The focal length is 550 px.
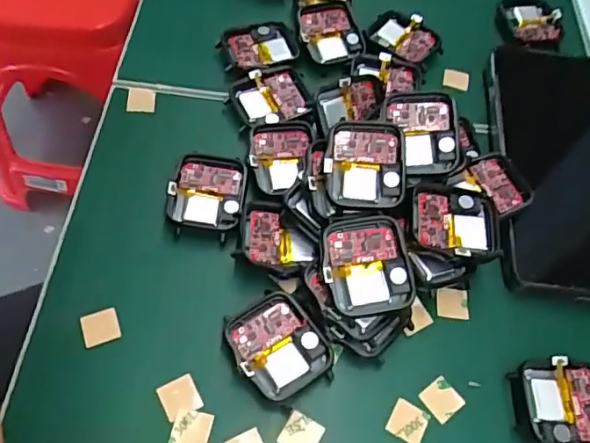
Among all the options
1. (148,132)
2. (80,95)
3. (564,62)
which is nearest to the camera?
(148,132)

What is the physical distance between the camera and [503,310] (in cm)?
27.0

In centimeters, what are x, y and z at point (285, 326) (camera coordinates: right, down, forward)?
(-0.4, 4.7, 24.8)

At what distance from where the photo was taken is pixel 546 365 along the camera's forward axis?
0.818 feet

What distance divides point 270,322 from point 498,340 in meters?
0.108

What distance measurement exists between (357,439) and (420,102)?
0.530 ft

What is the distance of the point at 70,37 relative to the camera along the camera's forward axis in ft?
2.431

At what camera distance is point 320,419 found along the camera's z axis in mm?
236

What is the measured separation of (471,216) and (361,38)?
13.9 centimetres

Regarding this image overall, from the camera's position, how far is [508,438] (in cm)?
23.6

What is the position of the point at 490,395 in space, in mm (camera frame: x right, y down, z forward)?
(87, 77, 246)

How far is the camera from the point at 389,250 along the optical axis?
247 mm

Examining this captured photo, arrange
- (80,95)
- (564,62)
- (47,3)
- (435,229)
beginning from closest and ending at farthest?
1. (435,229)
2. (564,62)
3. (47,3)
4. (80,95)

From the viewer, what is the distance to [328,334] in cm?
24.6

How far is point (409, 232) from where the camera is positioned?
25.8cm

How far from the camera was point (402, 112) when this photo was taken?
0.902 feet

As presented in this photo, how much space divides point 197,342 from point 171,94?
15.3cm

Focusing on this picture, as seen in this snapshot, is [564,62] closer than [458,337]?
No

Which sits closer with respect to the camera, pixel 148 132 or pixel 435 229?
pixel 435 229

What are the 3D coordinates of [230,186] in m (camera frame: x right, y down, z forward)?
(-0.033, -0.018, 0.285)

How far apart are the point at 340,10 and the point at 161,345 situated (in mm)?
232

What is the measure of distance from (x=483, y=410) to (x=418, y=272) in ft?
0.216

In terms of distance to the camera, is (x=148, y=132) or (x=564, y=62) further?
(x=564, y=62)
